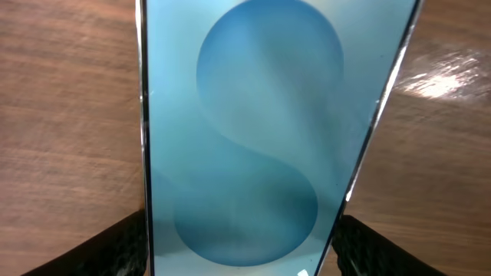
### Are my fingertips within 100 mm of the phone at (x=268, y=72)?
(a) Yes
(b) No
a

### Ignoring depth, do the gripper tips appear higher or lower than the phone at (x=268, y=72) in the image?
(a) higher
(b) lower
b

